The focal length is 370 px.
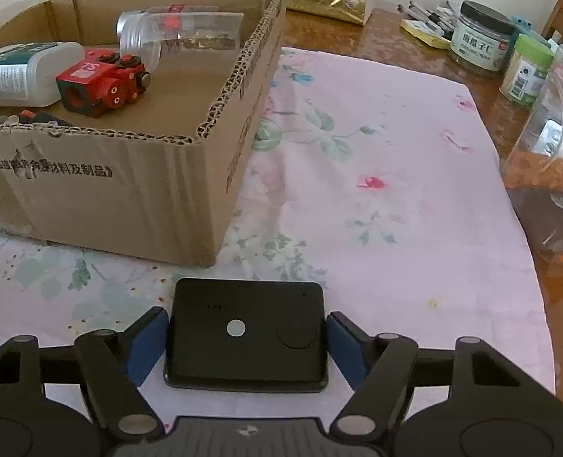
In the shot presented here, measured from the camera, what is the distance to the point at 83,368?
0.07 meters

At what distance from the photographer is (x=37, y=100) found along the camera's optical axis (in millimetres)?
204

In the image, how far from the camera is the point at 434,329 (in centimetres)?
16.5

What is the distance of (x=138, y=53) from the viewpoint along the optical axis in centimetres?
23.3

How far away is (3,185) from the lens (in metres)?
0.14

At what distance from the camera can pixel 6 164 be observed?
0.407ft

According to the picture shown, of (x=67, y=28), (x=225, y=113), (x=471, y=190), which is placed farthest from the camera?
(x=67, y=28)

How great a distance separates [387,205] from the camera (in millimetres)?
214

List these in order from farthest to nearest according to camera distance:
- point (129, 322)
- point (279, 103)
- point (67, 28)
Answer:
point (67, 28), point (279, 103), point (129, 322)

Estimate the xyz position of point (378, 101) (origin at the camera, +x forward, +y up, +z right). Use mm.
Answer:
(291, 106, 82)

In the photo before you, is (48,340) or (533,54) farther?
(533,54)

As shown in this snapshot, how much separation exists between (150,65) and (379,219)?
0.639 feet

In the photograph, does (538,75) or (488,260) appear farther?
(538,75)

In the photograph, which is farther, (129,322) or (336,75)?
(336,75)

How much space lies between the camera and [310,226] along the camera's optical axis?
7.81 inches

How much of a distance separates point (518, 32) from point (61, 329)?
52.3 centimetres

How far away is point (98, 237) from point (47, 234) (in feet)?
0.11

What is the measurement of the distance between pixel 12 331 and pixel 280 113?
0.734ft

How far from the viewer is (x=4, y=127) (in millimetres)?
111

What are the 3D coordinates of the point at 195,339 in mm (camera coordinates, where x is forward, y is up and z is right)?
(131, -42, -31)

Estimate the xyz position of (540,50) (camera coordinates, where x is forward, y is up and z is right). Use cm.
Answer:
(28.8, 18.6, 28.0)

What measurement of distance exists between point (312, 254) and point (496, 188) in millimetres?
156

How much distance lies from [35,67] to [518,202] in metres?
0.34
